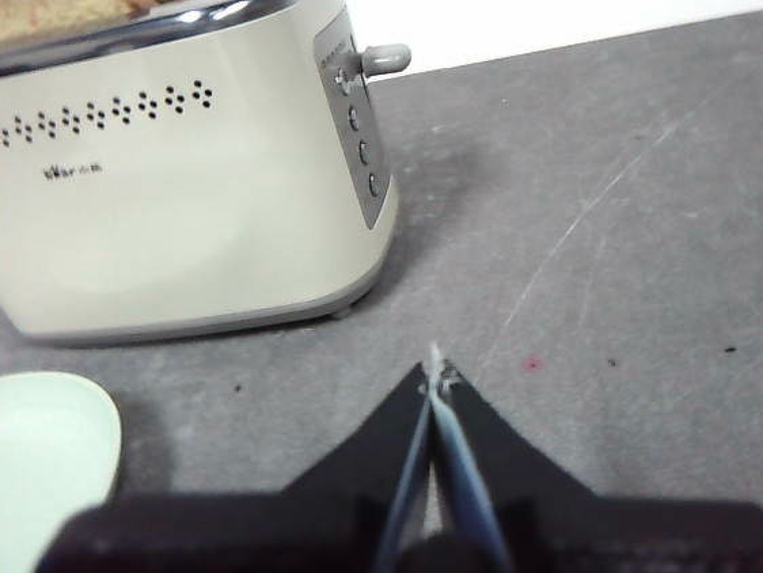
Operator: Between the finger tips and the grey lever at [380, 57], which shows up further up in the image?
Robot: the grey lever at [380, 57]
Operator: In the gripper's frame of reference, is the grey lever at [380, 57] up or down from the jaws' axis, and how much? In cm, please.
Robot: 5.2 cm up
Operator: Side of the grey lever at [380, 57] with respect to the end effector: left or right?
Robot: left
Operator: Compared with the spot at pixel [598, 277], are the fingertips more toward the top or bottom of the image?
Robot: bottom
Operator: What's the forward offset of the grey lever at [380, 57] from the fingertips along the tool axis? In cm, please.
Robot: 26.1 cm
